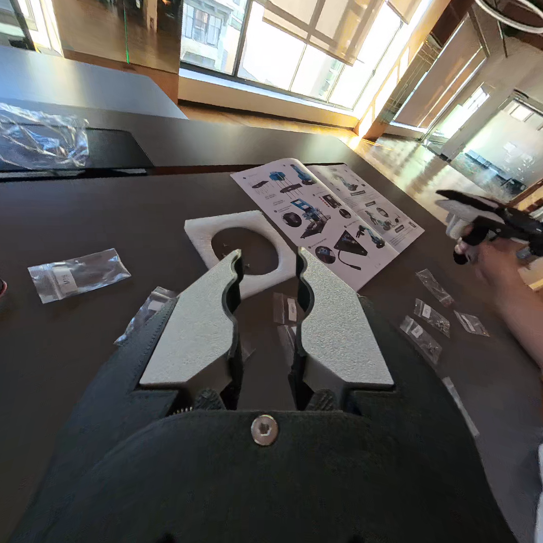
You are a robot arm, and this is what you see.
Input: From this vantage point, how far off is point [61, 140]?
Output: Maybe 11.4 in.
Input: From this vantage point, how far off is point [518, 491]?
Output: Maybe 9.3 in.
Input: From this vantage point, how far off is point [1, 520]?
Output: Maybe 4.6 in.
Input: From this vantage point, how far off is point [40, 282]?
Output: Maybe 7.4 in.
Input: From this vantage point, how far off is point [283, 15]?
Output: Maybe 123.8 in.
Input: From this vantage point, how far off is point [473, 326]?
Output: Maybe 15.4 in.
